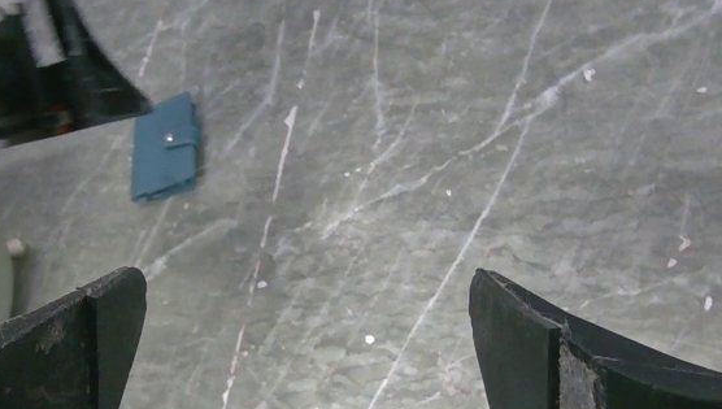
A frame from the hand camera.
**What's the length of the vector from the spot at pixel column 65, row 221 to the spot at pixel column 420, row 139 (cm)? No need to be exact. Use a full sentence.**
A straight line from the spot at pixel column 65, row 221 to the spot at pixel column 420, row 139 would be 41cm long.

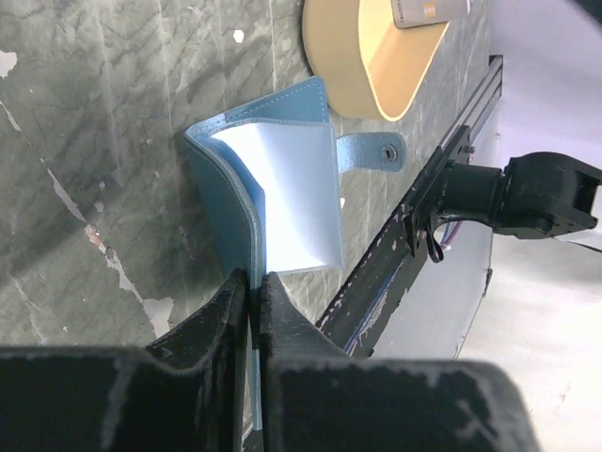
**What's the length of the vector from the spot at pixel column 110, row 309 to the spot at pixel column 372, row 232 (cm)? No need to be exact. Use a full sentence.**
A straight line from the spot at pixel column 110, row 309 to the spot at pixel column 372, row 232 would be 26cm long.

